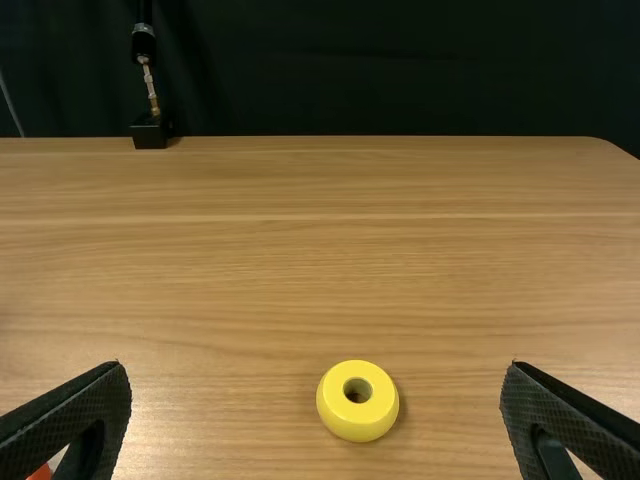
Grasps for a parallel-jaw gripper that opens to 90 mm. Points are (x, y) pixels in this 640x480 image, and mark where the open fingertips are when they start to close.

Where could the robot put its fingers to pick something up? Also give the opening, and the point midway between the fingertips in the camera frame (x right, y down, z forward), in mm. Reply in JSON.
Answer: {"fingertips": [[299, 398], [415, 419]], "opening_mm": 71, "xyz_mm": [26, 102, 235]}

